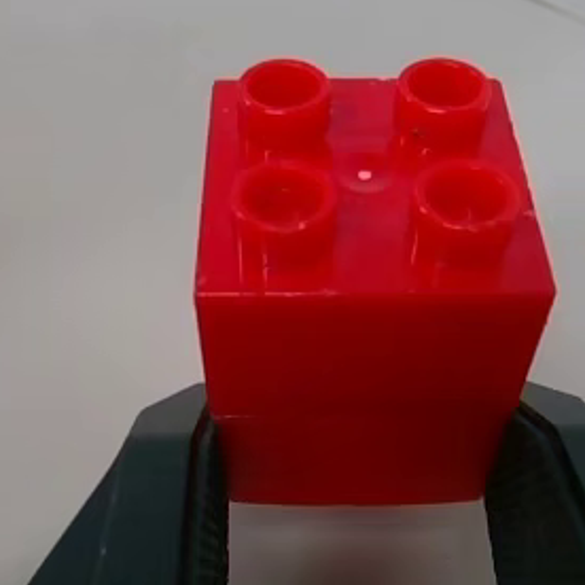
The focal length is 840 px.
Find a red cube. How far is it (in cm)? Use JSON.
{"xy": [369, 312], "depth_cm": 7.3}
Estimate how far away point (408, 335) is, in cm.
7.4
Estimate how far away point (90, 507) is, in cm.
6.9
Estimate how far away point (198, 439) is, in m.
0.08
